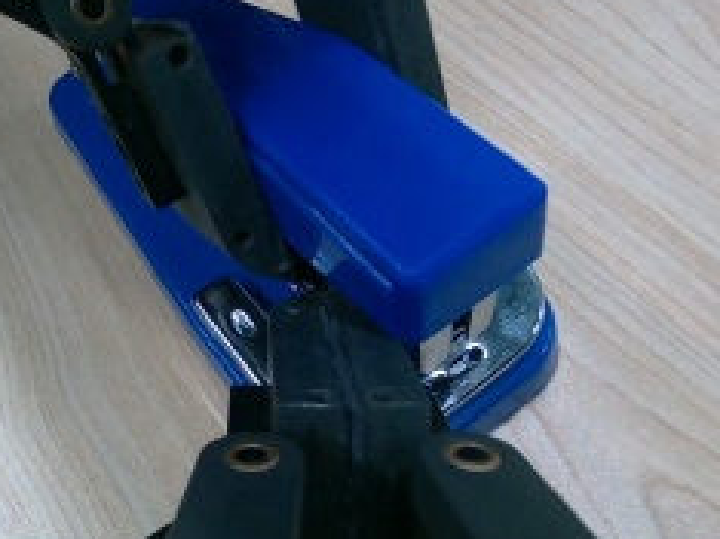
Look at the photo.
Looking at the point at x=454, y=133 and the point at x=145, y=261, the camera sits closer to the point at x=454, y=133.
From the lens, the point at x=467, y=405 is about 11.8 cm away.
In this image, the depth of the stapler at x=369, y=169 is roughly 8.6 cm.
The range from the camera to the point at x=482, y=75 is 17.6 cm.
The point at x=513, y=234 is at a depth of 8.2 cm.
